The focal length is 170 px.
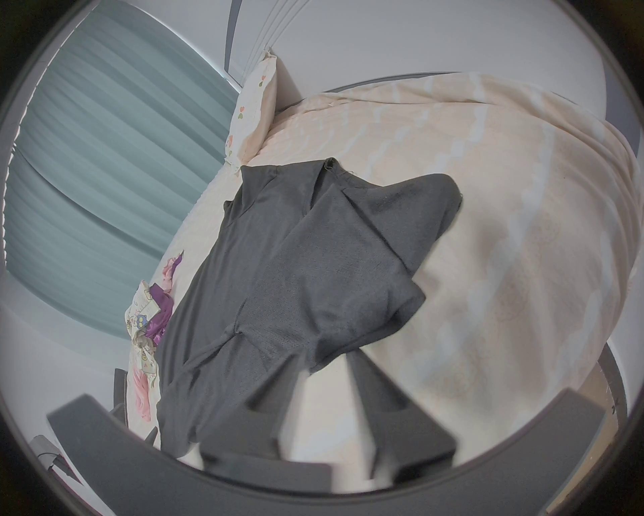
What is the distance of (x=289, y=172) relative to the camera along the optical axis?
0.269 meters

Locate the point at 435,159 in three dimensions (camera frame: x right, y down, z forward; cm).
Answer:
(10.5, -9.1, 12.8)

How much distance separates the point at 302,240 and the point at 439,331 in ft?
0.441

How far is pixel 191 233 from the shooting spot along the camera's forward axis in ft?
1.967

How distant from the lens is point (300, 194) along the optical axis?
223 mm

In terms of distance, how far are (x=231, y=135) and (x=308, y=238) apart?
63.4 centimetres

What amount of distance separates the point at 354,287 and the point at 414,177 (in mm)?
109

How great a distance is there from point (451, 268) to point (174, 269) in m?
0.769

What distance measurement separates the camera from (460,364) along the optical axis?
66mm

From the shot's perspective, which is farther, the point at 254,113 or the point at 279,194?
the point at 254,113

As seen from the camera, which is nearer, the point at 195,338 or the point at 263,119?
the point at 195,338

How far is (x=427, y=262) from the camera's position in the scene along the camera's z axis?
0.325ft

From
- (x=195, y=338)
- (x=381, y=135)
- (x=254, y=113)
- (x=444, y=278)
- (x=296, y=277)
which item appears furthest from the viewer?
(x=254, y=113)

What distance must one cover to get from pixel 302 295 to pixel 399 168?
0.153 metres

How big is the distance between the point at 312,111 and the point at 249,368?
62.4 cm

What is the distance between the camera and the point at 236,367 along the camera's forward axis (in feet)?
0.503

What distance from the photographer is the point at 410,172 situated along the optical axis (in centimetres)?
13.9

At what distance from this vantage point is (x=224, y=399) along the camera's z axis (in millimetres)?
142

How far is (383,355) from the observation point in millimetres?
90

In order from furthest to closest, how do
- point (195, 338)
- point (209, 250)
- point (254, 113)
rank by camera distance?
point (254, 113), point (209, 250), point (195, 338)

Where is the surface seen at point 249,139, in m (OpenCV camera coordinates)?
(-0.233, -0.387, 0.473)

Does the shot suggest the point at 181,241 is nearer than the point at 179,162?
Yes

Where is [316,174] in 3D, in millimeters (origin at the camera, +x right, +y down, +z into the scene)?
(-6, -110, 216)
